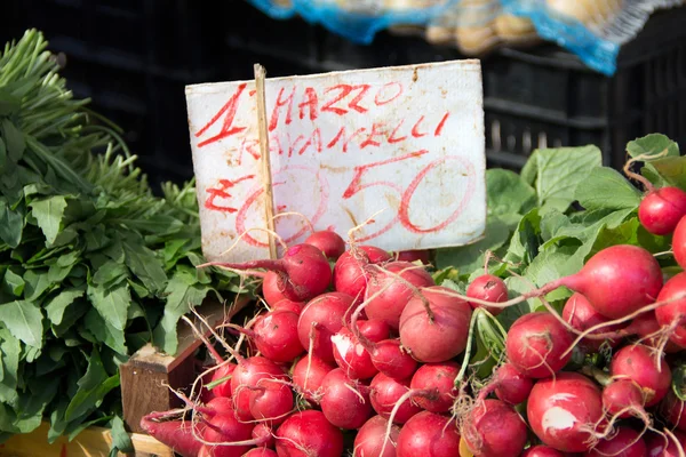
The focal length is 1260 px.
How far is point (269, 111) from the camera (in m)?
0.900
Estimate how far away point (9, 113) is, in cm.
98.3
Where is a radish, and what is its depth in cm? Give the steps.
Pixel: (294, 271)
Edge pixels: (201, 265), (330, 275)
Apparent size = sqrt((330 - 201)^2 + (275 - 265)^2) = 129 px
Actual size: about 8.5 cm
Depth = focal length * actual size / apparent size = 1260 * 8.5 / 129 = 83.0 cm
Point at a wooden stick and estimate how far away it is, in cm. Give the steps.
Pixel: (264, 158)
Edge pixels: (257, 64), (273, 256)
Apparent size = sqrt((273 - 257)^2 + (256 - 64)^2) = 193 px
Actual size: about 13.8 cm
Depth = focal length * actual size / apparent size = 1260 * 13.8 / 193 = 90.1 cm
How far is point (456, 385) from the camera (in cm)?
73.8
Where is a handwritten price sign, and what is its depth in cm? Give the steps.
Pixel: (344, 159)
Edge pixels: (196, 168), (484, 145)
Apparent size = sqrt((484 - 196)^2 + (168 - 145)^2) = 289 px
Actual size: about 20.8 cm
Depth = focal length * actual size / apparent size = 1260 * 20.8 / 289 = 90.7 cm
